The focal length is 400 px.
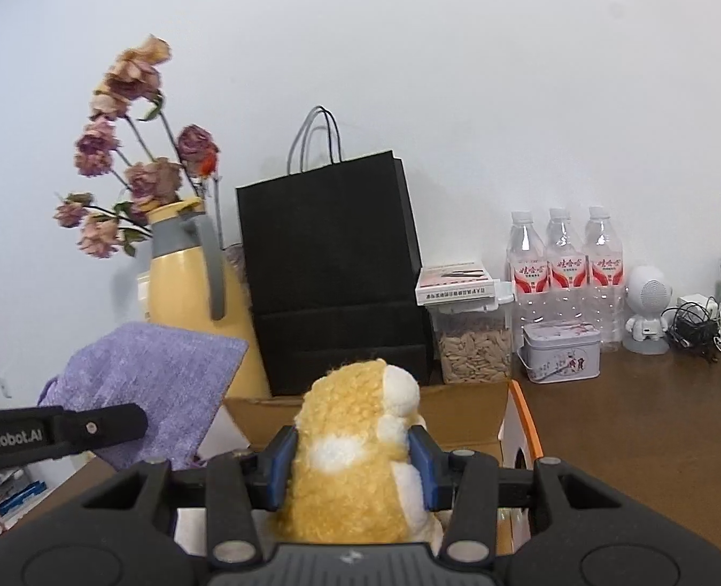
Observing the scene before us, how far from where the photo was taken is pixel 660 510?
217mm

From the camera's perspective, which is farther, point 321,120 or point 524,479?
point 321,120

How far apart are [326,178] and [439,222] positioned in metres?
0.195

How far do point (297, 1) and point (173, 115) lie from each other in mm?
332

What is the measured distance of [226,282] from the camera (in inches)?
18.96

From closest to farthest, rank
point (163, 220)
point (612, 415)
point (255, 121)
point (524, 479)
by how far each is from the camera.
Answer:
point (524, 479) → point (612, 415) → point (163, 220) → point (255, 121)

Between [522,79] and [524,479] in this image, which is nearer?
[524,479]

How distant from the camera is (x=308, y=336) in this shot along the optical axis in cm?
58.6

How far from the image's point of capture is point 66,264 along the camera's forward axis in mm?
847

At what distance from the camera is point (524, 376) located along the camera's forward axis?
0.521 meters

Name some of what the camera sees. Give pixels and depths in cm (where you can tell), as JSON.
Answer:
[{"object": "brown table", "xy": [672, 436], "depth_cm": 30.1}, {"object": "yellow plush", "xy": [352, 447], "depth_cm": 11.4}, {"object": "tin", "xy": [559, 354], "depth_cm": 47.7}, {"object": "seed jar", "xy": [473, 354], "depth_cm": 51.2}, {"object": "open box", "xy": [458, 410], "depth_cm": 37.9}, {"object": "pouch", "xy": [148, 382]}]

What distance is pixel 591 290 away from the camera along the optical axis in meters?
0.532

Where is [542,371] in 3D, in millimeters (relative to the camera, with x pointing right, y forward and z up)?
(245, 487, -100)

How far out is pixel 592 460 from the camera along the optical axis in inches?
12.27

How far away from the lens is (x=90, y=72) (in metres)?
0.721

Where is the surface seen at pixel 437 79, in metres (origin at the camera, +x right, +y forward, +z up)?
(0.124, 0.571, 0.348)

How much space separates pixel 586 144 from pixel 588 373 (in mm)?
358

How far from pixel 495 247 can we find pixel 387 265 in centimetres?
19.6
